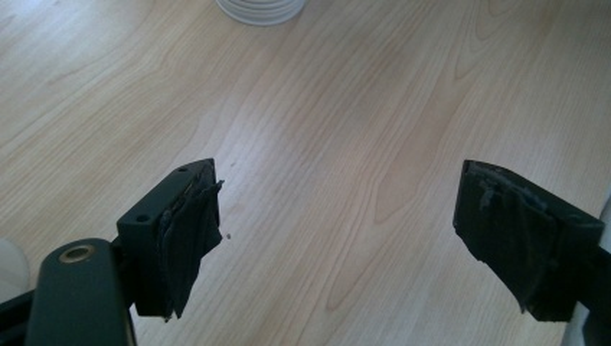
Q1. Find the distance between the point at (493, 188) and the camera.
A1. 3.3 inches.

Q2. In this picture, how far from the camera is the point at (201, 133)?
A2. 7.9 inches.

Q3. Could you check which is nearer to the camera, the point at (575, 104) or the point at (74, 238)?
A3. The point at (74, 238).

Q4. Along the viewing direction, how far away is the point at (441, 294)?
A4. 7.2 inches.

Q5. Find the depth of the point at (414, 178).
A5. 8.1 inches.

